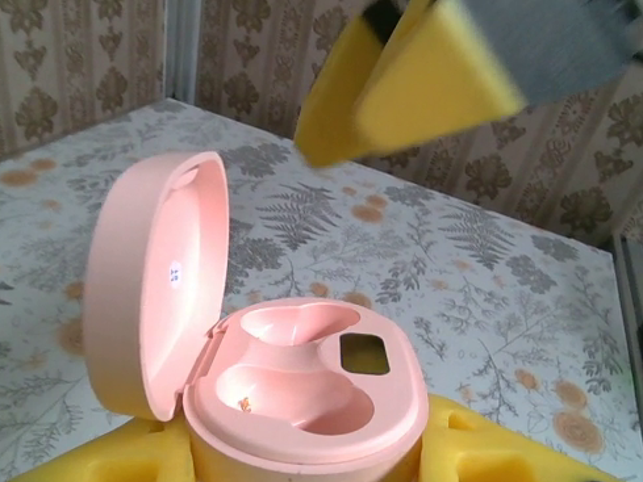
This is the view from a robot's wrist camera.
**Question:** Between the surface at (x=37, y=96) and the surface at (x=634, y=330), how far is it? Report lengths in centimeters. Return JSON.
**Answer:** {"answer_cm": 75.6}

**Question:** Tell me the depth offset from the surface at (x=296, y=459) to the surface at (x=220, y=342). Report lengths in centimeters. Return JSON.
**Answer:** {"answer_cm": 2.8}

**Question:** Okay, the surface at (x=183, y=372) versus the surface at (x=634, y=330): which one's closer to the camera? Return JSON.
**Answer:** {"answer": "surface at (x=183, y=372)"}

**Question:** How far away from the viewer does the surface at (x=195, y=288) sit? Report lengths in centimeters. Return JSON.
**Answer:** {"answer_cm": 10.6}

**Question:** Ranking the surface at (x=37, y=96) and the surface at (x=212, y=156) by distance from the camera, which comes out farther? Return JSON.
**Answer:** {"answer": "surface at (x=37, y=96)"}

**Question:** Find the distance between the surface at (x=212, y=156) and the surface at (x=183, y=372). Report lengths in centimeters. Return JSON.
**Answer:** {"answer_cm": 3.8}

